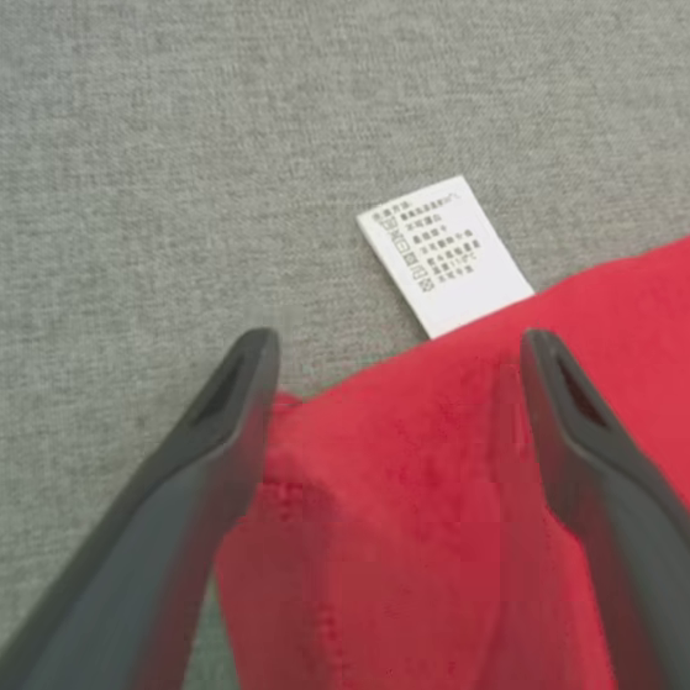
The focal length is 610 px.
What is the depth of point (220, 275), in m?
0.11
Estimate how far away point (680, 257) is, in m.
0.13
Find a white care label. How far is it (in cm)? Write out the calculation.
Position in the image: (447, 253)
Edges: (406, 194), (482, 317)
Size in pixels = √((482 - 406)² + (317 - 194)²) = 145 px
Physical size ≈ 3.0 cm
Depth = focal length × physical size / size in pixels = 610 × 3.0 / 145 = 12.6 cm
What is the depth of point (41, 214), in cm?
10.9
